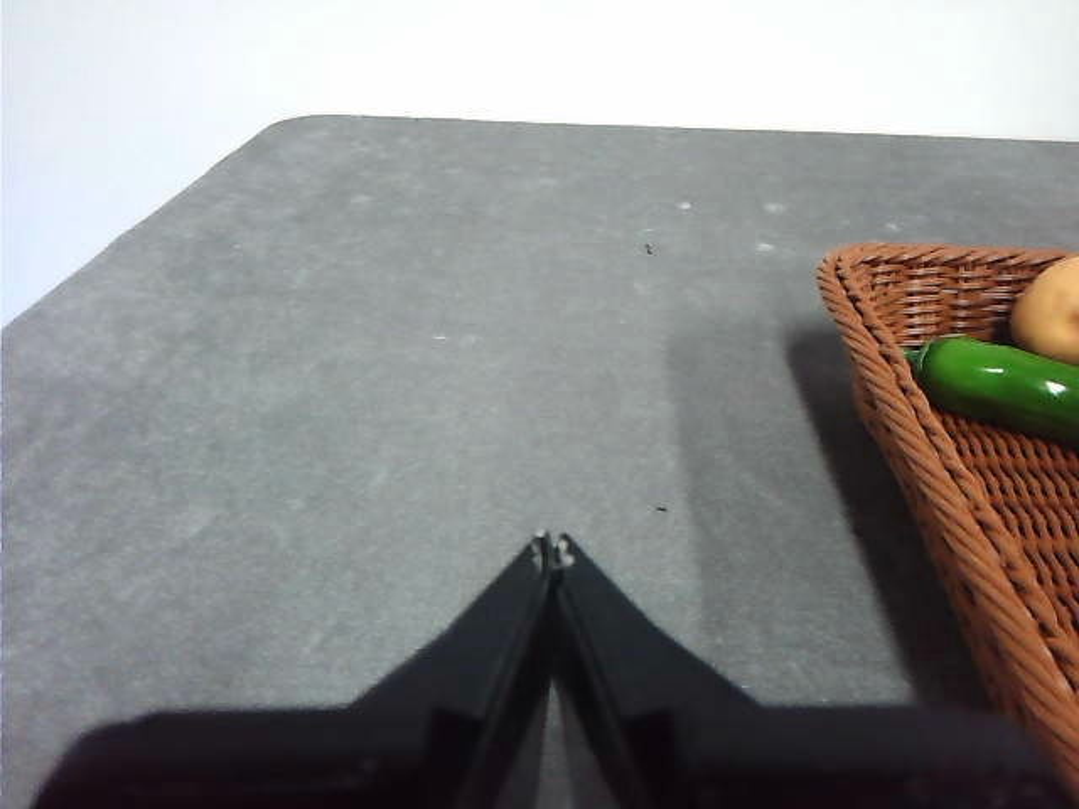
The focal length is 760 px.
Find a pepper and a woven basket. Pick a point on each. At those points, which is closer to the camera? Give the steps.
Pepper: at (1005, 386), depth ≈ 30.9 cm
Woven basket: at (1014, 577), depth ≈ 19.1 cm
Compare the depths: 19.1 < 30.9
Answer: woven basket
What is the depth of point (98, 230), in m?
0.767
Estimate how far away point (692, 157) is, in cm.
65.4
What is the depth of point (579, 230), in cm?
52.5
